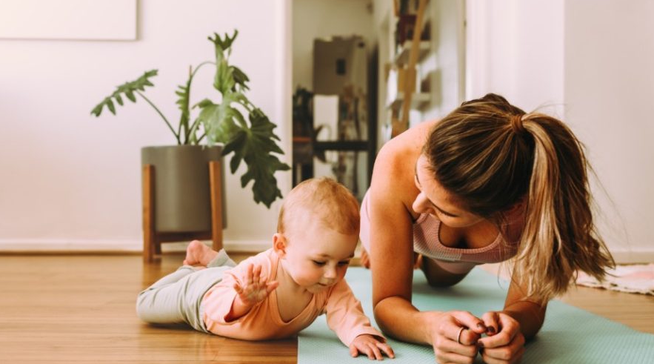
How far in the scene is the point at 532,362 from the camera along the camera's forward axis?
105 cm

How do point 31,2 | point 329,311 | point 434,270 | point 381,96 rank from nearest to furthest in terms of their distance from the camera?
point 329,311 < point 434,270 < point 31,2 < point 381,96

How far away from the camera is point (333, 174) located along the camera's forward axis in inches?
264

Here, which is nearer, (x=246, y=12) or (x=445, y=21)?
(x=246, y=12)

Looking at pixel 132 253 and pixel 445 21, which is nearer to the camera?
pixel 132 253

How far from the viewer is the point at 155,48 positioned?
10.9 ft

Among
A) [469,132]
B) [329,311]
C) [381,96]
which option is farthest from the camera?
[381,96]

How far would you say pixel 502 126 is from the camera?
932mm

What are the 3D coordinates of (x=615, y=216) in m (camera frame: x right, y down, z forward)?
(1.25, 0.15, 2.65)

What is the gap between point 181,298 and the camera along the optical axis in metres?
1.30

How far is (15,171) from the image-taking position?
3265 mm

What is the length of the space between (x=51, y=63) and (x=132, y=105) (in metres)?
0.49

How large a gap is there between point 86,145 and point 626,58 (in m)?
2.71

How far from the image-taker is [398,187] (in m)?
1.19

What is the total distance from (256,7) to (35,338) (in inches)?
98.3

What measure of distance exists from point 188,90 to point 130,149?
0.62 meters

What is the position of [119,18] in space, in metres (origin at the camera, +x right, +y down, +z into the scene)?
(-1.11, -0.88, 3.28)

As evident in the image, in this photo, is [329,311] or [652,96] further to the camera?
[652,96]

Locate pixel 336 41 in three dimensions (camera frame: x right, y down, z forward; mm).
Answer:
(103, -1503, 6522)

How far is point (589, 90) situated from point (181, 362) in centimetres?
227

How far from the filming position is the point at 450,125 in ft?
3.15

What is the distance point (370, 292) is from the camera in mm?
1885

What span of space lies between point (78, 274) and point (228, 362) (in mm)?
1481
